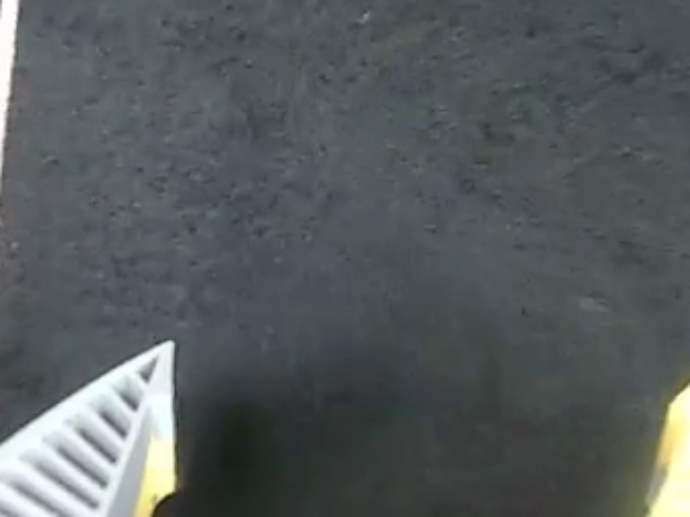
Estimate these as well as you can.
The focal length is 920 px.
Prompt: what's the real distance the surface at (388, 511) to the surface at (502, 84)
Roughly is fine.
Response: 8 cm

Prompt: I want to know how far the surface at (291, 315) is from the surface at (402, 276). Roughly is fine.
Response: 2 cm

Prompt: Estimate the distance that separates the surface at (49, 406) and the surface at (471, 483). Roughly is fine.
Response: 8 cm

